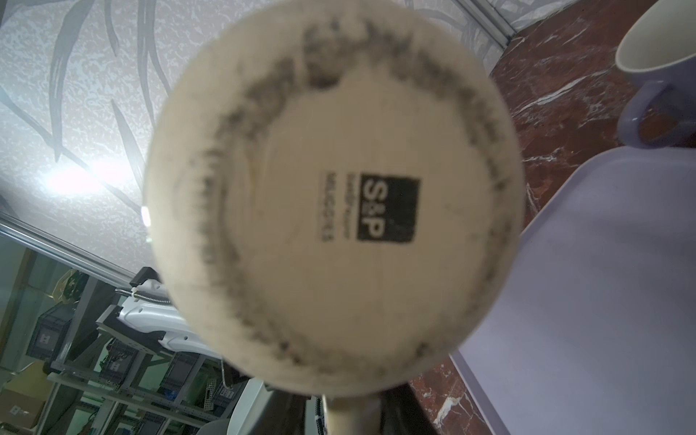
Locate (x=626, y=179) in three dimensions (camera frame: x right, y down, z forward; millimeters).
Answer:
(274, -36, 232)

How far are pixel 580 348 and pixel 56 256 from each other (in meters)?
1.018

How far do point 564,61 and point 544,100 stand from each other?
6.8 centimetres

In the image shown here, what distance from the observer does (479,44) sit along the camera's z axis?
2.029 feet

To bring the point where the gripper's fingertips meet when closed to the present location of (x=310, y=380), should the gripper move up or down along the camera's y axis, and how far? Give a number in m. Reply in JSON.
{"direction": "up", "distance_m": 0.017}

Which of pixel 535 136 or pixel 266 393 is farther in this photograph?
pixel 266 393

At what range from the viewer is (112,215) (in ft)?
2.098

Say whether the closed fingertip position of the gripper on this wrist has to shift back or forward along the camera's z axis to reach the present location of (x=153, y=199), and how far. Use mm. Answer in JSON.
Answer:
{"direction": "back", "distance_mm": 43}

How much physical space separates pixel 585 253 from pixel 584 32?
1.178ft

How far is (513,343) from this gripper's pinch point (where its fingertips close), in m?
0.247

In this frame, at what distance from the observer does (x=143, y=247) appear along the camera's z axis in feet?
2.204

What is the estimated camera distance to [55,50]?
1.747ft

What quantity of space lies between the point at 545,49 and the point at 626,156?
0.314 metres

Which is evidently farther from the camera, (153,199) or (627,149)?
(627,149)

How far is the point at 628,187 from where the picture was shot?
22.9cm

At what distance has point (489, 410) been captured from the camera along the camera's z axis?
23.4 cm

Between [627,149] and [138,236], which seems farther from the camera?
[138,236]

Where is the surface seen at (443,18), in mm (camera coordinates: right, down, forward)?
(255, -458, 595)

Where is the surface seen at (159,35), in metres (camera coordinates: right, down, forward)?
(-0.399, -0.385, 0.547)

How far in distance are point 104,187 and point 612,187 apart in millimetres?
941

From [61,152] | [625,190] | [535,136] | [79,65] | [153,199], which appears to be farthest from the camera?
[61,152]

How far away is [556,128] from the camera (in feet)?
1.098

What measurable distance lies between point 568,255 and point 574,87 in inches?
9.77

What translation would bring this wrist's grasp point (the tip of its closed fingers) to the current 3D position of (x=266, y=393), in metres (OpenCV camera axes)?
(-0.201, 0.403, 0.588)

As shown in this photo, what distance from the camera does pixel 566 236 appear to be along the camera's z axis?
254 mm

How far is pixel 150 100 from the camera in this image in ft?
1.901

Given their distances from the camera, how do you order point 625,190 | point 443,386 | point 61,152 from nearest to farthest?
point 625,190
point 443,386
point 61,152
